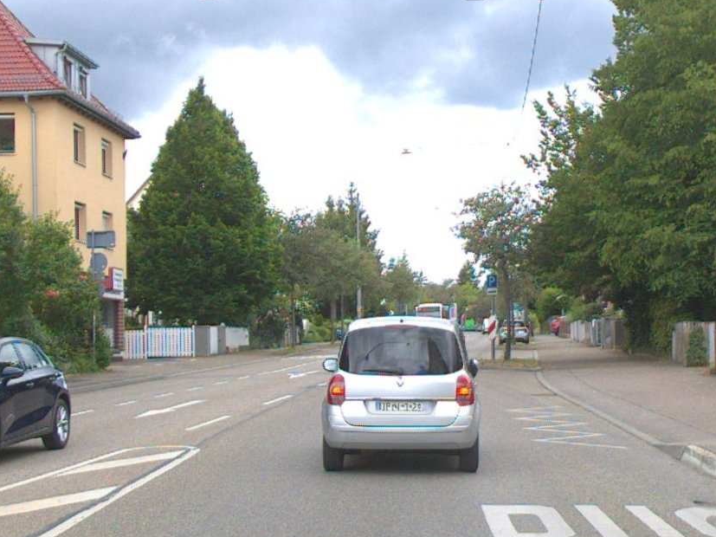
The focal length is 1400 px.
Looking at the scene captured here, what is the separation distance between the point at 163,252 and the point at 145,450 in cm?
4802

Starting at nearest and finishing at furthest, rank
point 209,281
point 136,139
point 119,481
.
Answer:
point 119,481 < point 136,139 < point 209,281

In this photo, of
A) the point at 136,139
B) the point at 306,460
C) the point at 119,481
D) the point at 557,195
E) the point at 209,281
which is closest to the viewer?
the point at 119,481

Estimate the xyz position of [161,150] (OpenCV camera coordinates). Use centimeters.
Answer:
(-936, -538, 6769)

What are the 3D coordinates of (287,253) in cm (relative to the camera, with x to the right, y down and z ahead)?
(-343, -69, 6783)

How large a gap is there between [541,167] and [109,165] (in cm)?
2030

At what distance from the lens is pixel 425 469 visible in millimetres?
14688

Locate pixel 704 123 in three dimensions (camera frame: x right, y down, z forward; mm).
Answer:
(10666, -4271, 42775)

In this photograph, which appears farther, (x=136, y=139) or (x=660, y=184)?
(x=136, y=139)

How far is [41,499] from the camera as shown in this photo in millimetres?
12534

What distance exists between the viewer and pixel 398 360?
1397 centimetres

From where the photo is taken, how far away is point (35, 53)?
5350 cm

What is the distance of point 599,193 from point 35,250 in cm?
1657

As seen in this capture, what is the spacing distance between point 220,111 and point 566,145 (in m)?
29.2

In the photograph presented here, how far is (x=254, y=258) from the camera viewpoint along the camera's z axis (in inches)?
2615

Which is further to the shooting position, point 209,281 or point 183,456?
point 209,281

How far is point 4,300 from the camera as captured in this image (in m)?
37.1

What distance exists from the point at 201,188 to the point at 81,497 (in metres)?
55.9

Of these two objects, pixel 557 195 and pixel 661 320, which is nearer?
pixel 661 320

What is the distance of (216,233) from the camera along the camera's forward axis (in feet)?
213

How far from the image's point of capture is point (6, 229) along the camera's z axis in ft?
115

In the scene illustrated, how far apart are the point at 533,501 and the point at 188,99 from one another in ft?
188

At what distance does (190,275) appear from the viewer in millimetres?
64848
